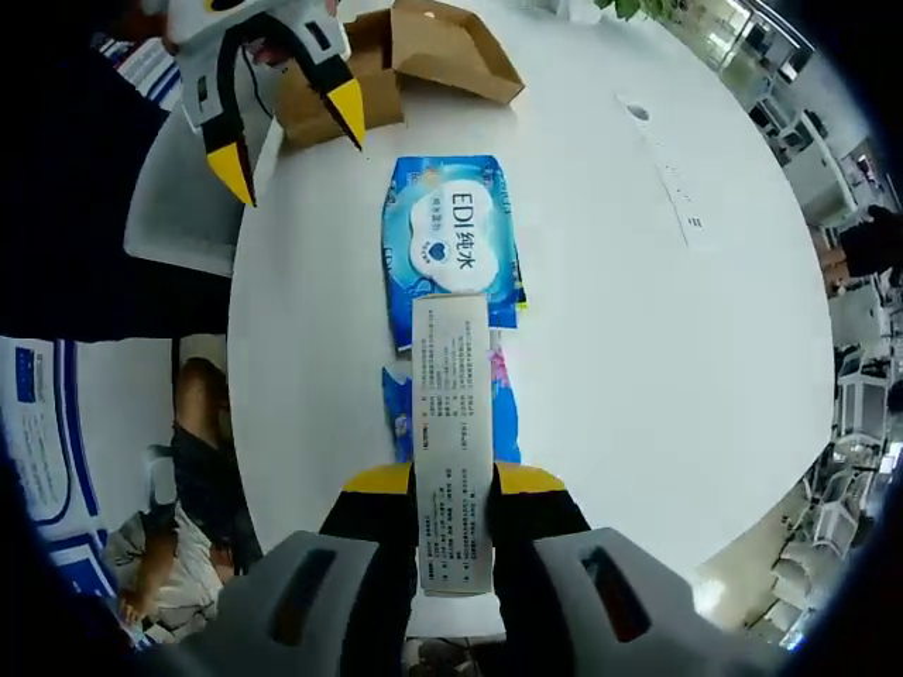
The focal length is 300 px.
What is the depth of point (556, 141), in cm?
30.0
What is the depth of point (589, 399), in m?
0.254
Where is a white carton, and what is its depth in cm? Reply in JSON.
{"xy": [449, 346], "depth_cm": 10.7}
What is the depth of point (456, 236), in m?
0.244
